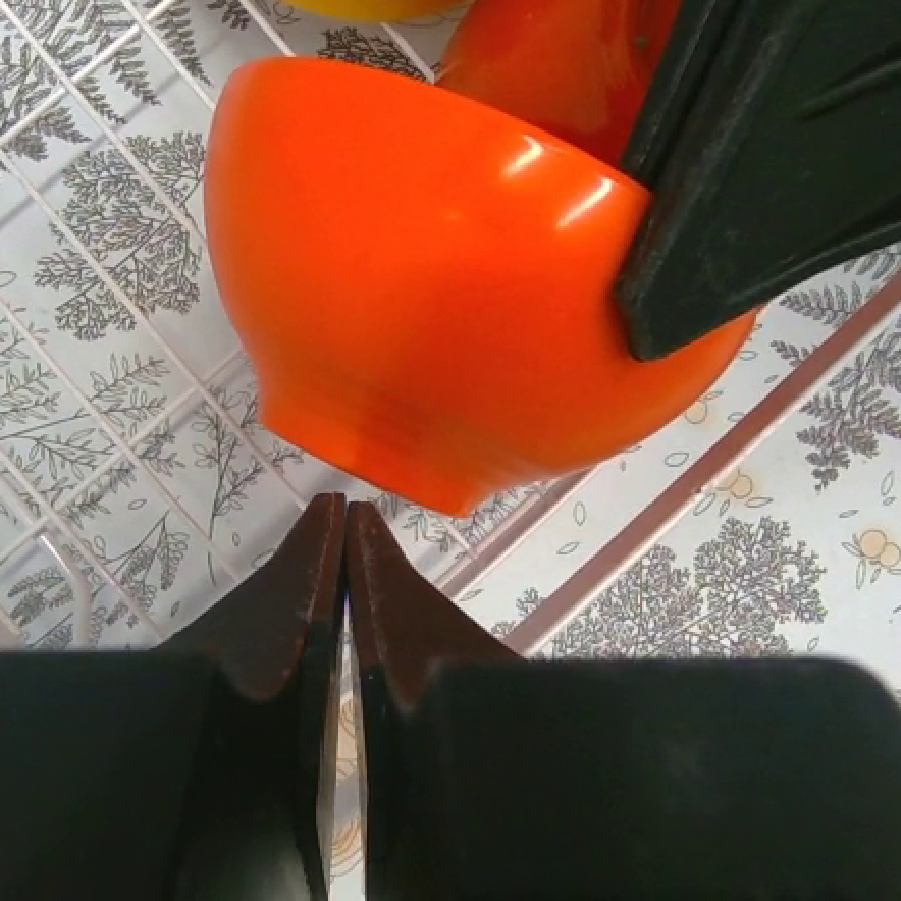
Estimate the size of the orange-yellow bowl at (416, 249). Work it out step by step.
True span ≈ 9.2 cm
Opposite edges: (206, 186), (680, 413)
Span in pixels = sqrt((680 - 206)^2 + (413 - 186)^2) = 526 px
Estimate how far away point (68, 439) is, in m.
0.257
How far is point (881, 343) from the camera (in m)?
0.277
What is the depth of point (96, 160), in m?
0.258
